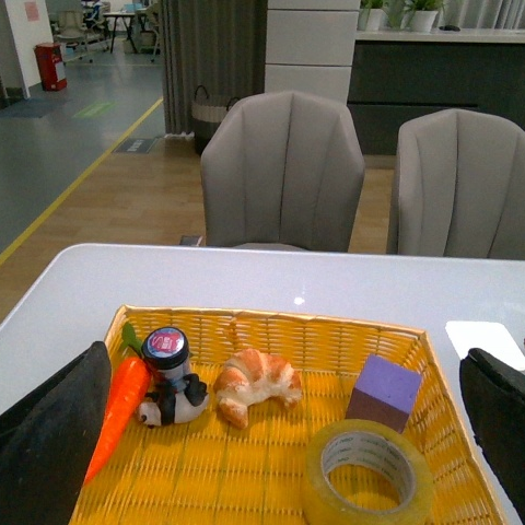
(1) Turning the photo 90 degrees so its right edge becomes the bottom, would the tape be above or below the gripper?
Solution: below
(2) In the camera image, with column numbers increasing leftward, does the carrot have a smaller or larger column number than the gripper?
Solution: larger
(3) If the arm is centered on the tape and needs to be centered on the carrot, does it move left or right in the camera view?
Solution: left
